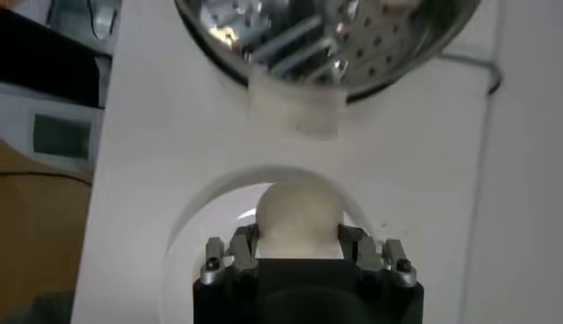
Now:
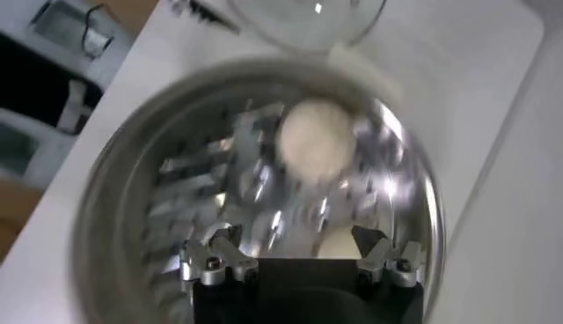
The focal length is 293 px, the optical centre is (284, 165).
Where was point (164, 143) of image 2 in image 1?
out of view
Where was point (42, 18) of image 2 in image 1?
[53, 21]
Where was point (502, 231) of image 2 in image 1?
out of view
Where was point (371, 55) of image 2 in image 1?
out of view
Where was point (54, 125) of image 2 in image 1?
[97, 108]
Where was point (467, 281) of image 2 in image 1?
[533, 46]
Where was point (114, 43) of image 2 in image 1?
[119, 19]
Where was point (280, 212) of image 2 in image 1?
out of view
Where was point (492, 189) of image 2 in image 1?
out of view
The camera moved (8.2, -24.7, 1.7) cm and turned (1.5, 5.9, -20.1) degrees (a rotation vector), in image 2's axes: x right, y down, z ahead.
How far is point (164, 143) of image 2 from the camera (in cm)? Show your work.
Match in image 1: out of view, so can't triangulate
Depth by eye: about 27.3 cm
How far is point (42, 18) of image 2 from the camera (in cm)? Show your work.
Match in image 1: (53, 21)
Lens distortion: small
Corrected for the turn = (53, 21) rotated by (-1.5, -5.9, 20.1) degrees = (74, -61)
Shift in y = -61 - 18 = -79 px
Pixels from centre = -61 - 165 = -226 px
Depth = (focal length * move down - pixels from centre * move ahead) / shift = (293 * (-24.7) - (-226) * 1.7) / (-79) = (-7237.1 - (-384.2)) / (-79) = -6852.9 / (-79) = 86.7 cm
